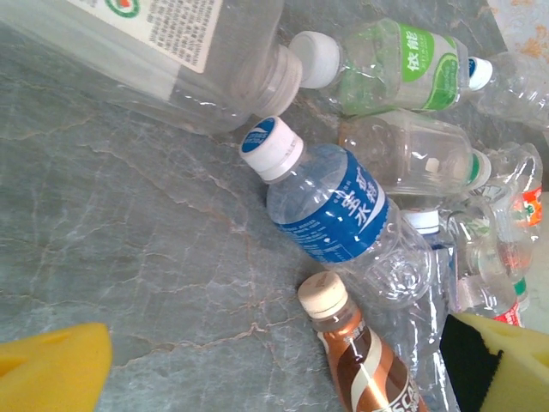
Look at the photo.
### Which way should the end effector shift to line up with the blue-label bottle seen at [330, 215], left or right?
right

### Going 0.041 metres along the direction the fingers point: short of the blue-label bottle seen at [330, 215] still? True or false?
True

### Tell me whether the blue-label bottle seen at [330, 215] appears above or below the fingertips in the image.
Above

